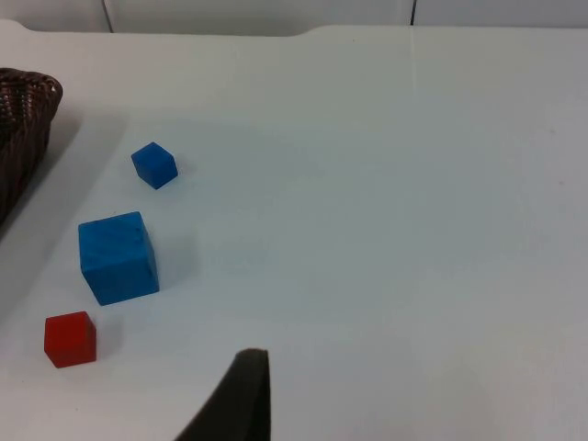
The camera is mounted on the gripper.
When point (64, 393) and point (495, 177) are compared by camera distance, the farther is point (495, 177).
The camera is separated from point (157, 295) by 47 cm.
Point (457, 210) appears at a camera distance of 52 cm.
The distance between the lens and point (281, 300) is 46 cm.
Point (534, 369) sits 42 cm from the camera.
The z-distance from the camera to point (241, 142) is 59 cm.
